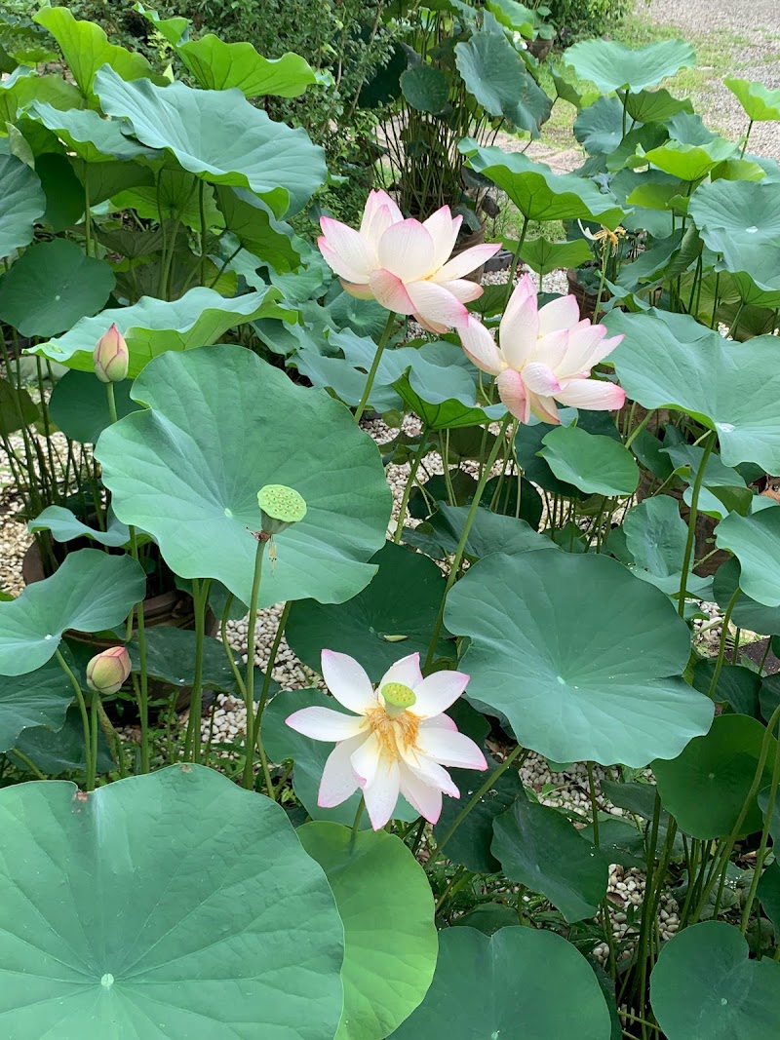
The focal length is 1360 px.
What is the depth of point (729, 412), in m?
2.121
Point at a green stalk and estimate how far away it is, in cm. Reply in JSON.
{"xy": [465, 538], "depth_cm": 185.8}
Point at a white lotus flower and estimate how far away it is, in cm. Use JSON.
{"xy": [389, 738], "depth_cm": 151.8}
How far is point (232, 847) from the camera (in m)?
1.497
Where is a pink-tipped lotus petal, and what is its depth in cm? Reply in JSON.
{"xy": [325, 724], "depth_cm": 150.8}
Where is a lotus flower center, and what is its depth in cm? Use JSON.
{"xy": [394, 719], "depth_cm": 151.2}
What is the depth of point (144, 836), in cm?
150.2
